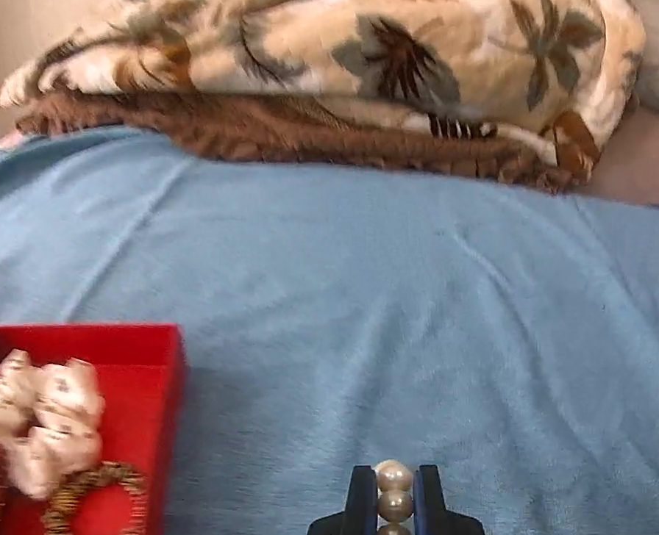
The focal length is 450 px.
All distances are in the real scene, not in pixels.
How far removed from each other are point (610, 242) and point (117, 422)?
1.633 feet

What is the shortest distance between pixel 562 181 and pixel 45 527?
0.633 m

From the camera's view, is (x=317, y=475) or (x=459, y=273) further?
(x=459, y=273)

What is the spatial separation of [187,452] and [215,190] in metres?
0.312

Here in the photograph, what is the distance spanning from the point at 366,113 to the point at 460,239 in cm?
20.3

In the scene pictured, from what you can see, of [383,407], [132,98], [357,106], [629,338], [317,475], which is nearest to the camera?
[317,475]

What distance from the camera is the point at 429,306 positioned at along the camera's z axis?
0.330 meters

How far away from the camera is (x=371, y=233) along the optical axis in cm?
41.1

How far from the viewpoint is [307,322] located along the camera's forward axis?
31.0cm

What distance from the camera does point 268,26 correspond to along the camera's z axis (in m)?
0.489

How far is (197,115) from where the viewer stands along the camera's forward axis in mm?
549

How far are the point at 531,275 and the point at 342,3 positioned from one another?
38.5cm

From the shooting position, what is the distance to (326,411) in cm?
25.0

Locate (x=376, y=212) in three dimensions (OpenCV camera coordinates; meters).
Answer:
(0.045, -0.054, 0.443)

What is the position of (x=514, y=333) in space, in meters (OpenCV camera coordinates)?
(0.136, 0.046, 0.310)

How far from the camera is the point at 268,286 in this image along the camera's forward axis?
34.1 cm

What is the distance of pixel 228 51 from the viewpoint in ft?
1.581

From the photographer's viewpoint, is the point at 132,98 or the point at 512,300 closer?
the point at 512,300

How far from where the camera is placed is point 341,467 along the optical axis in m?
0.219

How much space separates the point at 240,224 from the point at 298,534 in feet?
0.951

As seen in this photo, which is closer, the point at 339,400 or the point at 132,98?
the point at 339,400

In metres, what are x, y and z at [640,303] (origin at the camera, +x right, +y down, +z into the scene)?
(0.289, 0.021, 0.351)

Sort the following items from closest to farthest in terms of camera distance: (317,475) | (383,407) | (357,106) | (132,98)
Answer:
(317,475) → (383,407) → (357,106) → (132,98)
